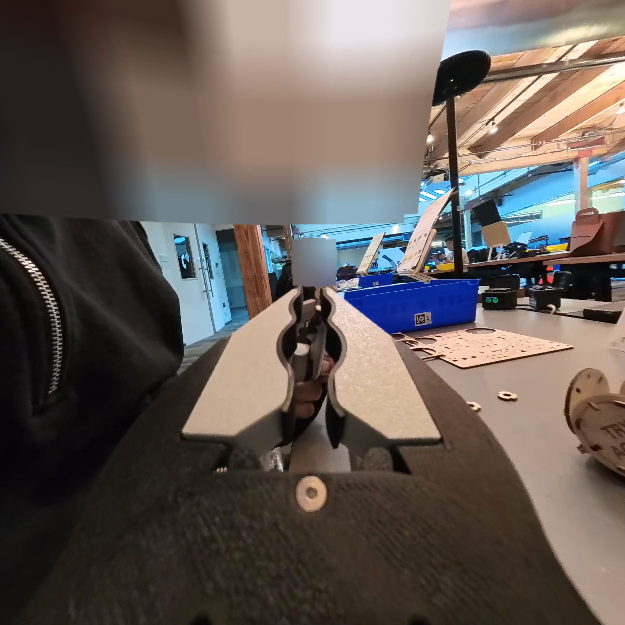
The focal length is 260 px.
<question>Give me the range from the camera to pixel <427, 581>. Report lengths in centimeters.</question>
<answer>Approximately 4.0cm.</answer>
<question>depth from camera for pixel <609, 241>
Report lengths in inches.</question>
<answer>Estimated at 68.8in.</answer>
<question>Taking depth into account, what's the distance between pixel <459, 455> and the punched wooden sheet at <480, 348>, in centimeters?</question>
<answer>Best guess: 45.2cm.</answer>
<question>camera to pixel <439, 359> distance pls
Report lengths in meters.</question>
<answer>I'd estimate 0.423m.</answer>
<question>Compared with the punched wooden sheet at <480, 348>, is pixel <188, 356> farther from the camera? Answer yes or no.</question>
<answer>Yes</answer>
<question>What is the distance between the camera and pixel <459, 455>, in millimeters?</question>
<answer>60mm from the camera.</answer>
